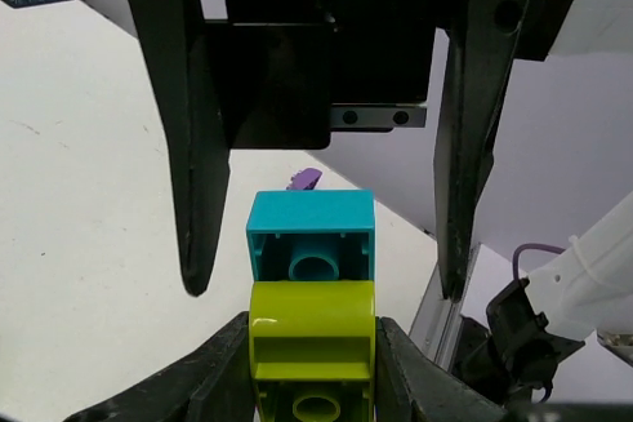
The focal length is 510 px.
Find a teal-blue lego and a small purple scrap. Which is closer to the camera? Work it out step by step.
Teal-blue lego: pixel (306, 235), depth ≈ 13.1 cm
Small purple scrap: pixel (306, 177), depth ≈ 66.7 cm
Depths: 13.1 < 66.7
Answer: teal-blue lego
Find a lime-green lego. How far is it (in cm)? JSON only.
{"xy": [311, 328], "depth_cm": 12.4}
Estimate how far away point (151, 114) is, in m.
0.650
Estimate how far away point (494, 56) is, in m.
0.139
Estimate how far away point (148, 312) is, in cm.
45.9
